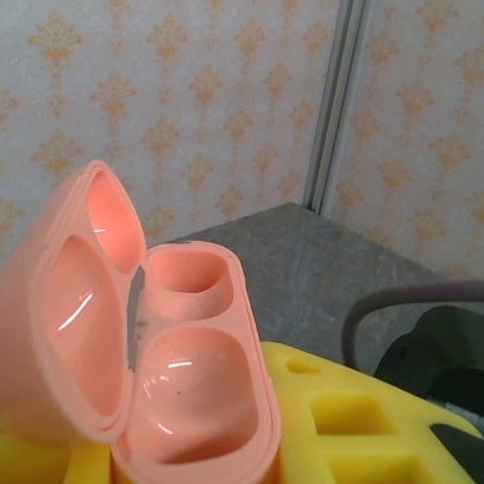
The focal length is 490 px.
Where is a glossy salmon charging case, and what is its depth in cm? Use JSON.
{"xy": [102, 339], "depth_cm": 6.9}
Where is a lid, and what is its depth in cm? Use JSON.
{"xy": [48, 341], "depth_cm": 5.4}
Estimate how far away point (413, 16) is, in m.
0.71
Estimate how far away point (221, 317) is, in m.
0.08
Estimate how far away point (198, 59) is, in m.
0.63
